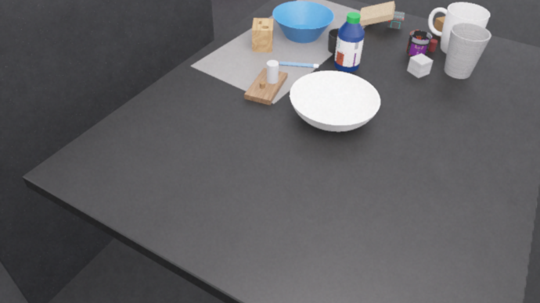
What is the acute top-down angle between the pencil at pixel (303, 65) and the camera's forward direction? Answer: about 84°
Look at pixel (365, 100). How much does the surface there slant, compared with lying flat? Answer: about 49°
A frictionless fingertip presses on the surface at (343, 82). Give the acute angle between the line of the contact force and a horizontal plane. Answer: about 31°
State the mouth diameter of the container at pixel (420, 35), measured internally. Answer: about 48mm
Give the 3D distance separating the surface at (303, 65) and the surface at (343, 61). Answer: about 94mm
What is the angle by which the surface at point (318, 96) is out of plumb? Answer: about 57°
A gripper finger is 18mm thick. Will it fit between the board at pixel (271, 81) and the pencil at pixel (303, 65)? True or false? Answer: true
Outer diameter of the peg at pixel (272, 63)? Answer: about 25mm
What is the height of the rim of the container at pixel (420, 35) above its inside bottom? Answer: about 46mm
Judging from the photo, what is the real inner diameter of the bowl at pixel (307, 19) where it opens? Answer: about 152mm
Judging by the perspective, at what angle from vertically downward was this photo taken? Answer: about 46°
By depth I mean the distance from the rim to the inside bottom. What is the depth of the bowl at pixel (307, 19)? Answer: about 53mm
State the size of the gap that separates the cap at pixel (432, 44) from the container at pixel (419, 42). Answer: about 8mm
